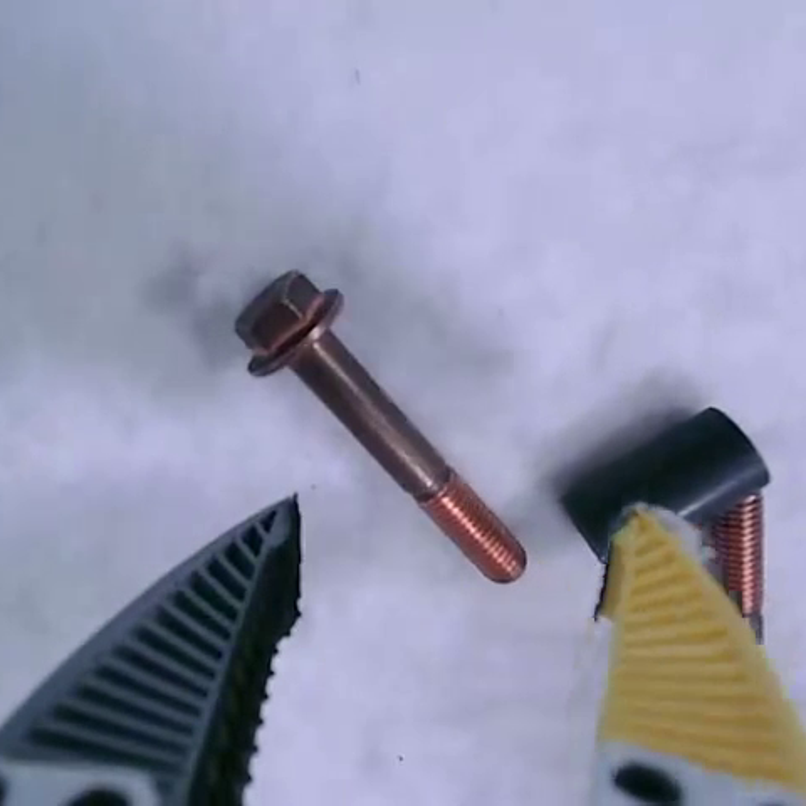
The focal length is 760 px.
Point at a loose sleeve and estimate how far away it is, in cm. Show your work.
Location: (670, 472)
Edge pixels: (576, 528), (749, 438)
Apparent size = √((749 - 576)² + (528 - 438)²) = 195 px
True size ≈ 3.3 cm
Depth = focal length × true size / apparent size = 760 × 3.3 / 195 = 12.9 cm
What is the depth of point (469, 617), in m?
0.15
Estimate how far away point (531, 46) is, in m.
0.12
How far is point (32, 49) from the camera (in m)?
0.12
